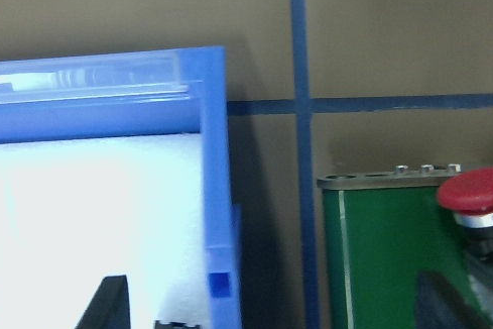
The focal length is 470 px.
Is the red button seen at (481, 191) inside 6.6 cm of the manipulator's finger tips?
no
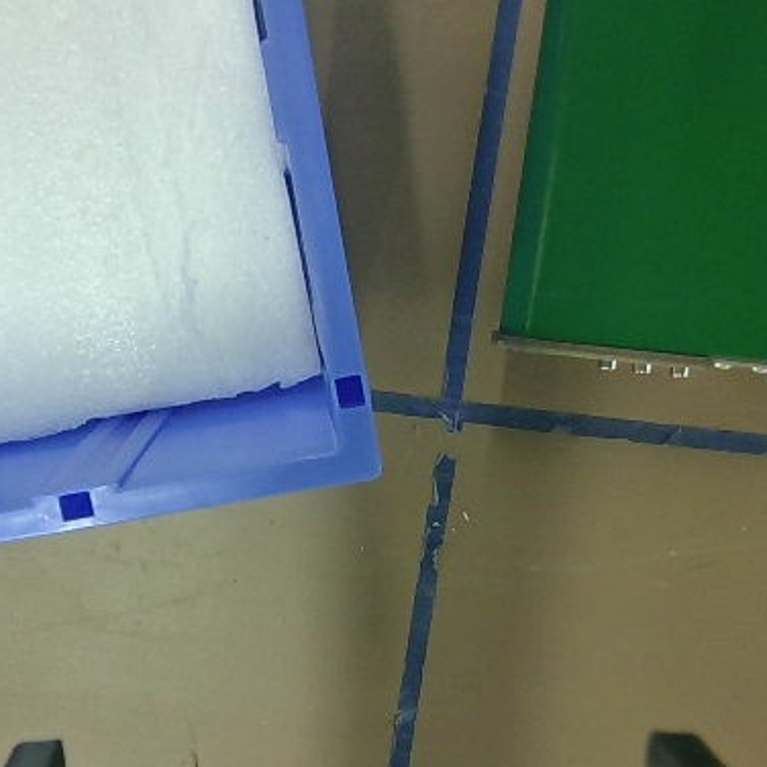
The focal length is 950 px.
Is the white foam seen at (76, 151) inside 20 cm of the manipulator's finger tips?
no
